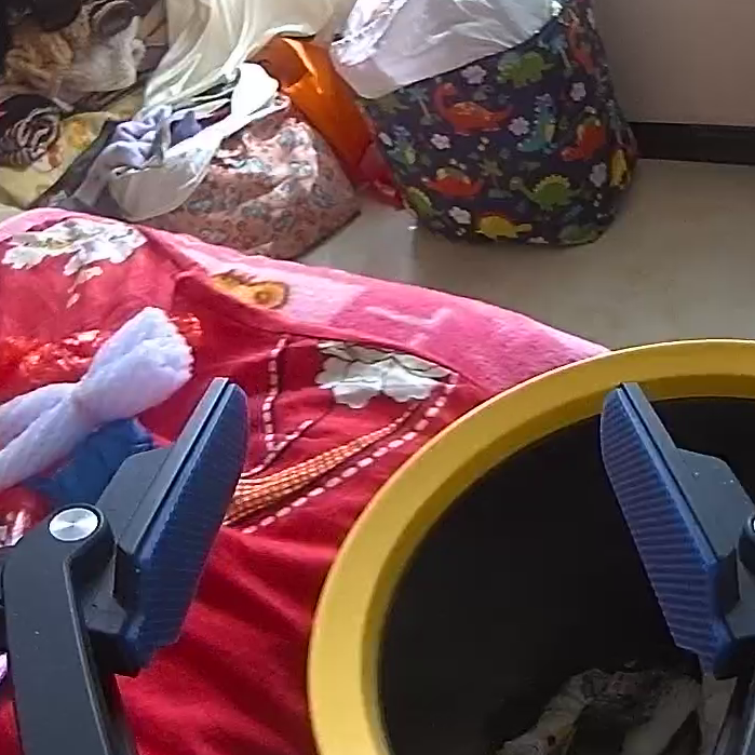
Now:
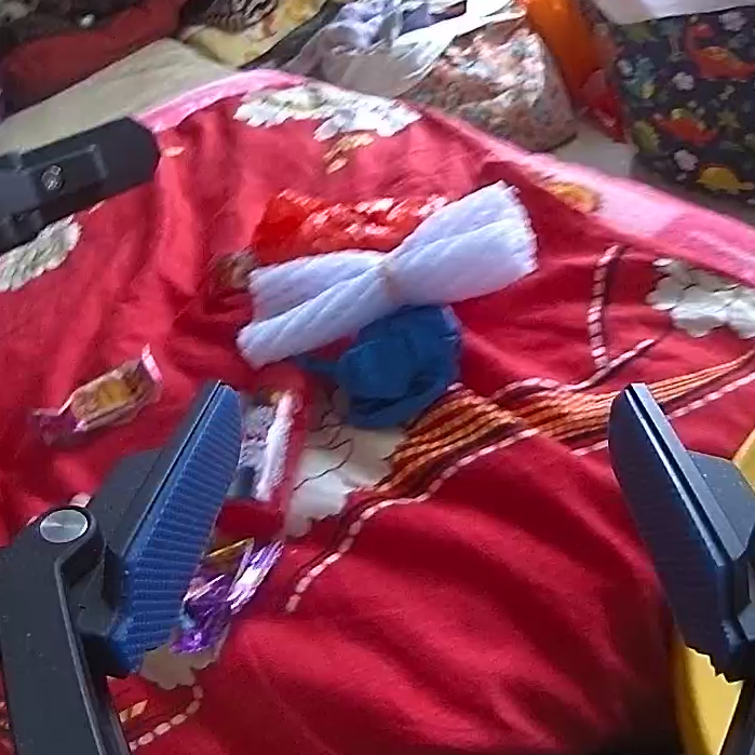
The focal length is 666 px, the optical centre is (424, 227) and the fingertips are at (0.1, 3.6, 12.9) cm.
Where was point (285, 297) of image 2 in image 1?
[12, 431]
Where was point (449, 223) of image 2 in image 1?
[117, 348]
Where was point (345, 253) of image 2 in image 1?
[51, 386]
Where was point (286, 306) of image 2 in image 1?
[10, 439]
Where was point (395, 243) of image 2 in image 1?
[85, 371]
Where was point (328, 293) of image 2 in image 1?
[36, 423]
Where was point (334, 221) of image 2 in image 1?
[46, 358]
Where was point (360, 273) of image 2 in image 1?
[58, 403]
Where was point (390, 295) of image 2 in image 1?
[83, 417]
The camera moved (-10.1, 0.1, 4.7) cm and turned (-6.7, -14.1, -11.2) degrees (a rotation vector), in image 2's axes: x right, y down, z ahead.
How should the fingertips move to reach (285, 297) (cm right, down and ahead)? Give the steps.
In image 1: (12, 431)
Lens distortion: too large to triangulate
Depth ≈ 33.7 cm
Right of the camera ≈ -7.2 cm
Down from the camera ≈ 3.6 cm
Offset = (right, down, depth) − fingertips = (-7.2, 3.6, 33.7) − (0.1, 3.6, 12.9) = (-7.3, 0.0, 20.8) cm
Would the fingertips close on that exact spot? no
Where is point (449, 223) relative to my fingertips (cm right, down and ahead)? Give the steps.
In image 1: (117, 348)
Lens distortion: too large to triangulate
Depth ≈ 32.1 cm
Right of the camera = (x − centre x) × depth ÷ focal length = (449 − 424) × 32.1 ÷ 666 = 1.2 cm
Down from the camera = (y − centre y) × depth ÷ focal length = (223 − 227) × 32.1 ÷ 666 = -0.2 cm
Offset = (right, down, depth) − fingertips = (1.2, -0.2, 32.1) − (0.1, 3.6, 12.9) = (1.1, -3.8, 19.2) cm
Would the fingertips close on that exact spot? no
